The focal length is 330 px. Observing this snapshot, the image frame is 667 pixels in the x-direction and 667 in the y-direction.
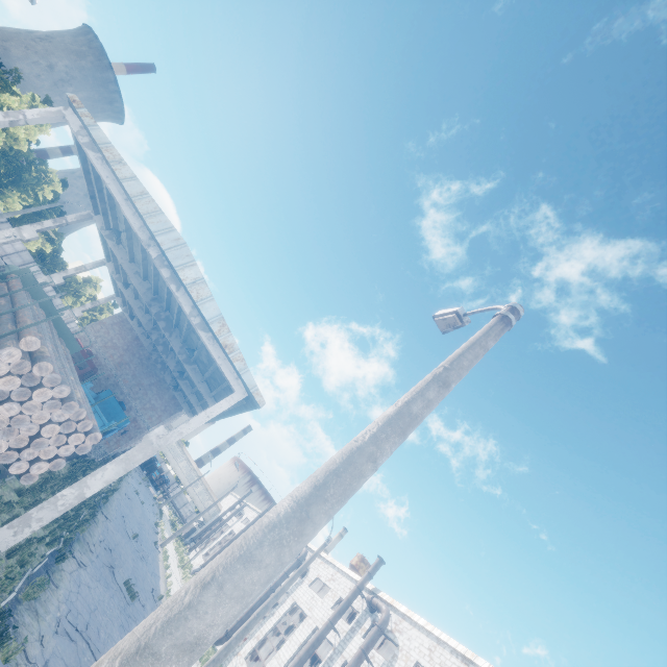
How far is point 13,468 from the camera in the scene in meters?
7.33

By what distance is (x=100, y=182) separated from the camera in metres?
15.7

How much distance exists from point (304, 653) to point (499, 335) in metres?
27.6

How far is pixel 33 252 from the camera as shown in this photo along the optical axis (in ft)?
159

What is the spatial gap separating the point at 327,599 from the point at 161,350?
2361 centimetres

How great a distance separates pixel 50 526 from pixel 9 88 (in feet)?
102

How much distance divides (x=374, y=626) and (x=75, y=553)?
17430 millimetres

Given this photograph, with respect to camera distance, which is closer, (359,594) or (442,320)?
(442,320)

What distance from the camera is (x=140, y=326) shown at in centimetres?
3033

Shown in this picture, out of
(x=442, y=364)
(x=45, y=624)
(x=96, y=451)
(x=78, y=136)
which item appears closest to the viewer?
(x=442, y=364)

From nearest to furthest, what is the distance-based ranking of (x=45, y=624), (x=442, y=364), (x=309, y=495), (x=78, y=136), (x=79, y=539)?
(x=309, y=495)
(x=442, y=364)
(x=45, y=624)
(x=78, y=136)
(x=79, y=539)

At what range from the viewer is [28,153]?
30234 mm

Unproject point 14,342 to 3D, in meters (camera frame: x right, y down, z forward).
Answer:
(-6.51, 0.18, 6.79)

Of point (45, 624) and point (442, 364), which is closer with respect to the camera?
point (442, 364)

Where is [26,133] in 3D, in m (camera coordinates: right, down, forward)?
(-27.06, -17.60, 29.41)

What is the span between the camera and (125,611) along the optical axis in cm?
1513

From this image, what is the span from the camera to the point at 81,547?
48.2 ft

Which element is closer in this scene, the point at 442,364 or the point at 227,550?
the point at 227,550

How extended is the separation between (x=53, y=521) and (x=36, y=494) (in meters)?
1.26

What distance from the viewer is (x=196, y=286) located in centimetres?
1324

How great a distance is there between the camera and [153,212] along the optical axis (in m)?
13.3

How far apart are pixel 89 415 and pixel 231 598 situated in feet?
26.8

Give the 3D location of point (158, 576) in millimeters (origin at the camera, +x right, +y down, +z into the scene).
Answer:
(-13299, 18539, 25406)
